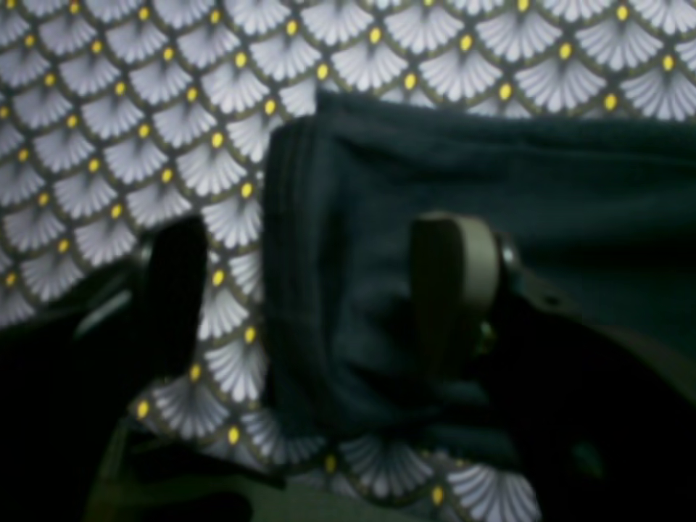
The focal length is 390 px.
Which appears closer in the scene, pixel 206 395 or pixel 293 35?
pixel 206 395

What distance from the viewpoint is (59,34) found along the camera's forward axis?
189 mm

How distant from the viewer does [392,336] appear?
14.8 centimetres

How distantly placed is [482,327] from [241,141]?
135 millimetres

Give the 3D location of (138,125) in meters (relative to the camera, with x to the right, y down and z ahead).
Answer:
(-0.100, -0.064, 0.178)

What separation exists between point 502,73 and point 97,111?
0.609 feet

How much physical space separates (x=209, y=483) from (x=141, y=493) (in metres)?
0.17

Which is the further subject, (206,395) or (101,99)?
(101,99)

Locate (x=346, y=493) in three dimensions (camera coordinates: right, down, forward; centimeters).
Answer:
(-0.1, 8.5, 14.3)

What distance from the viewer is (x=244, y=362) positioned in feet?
0.51

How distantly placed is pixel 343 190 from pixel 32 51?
0.600 feet

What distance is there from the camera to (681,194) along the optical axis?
0.15 metres

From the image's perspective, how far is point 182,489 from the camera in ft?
2.86

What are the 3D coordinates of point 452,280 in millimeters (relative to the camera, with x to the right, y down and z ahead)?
(22, 4, 86)

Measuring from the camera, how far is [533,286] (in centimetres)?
8.3

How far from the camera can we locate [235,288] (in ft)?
0.53

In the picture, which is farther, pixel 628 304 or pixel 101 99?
pixel 101 99

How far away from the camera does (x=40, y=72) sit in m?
0.19

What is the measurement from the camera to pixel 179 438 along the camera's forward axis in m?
0.15

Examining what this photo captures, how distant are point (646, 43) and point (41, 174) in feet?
0.89

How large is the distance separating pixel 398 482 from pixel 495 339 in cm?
8.5
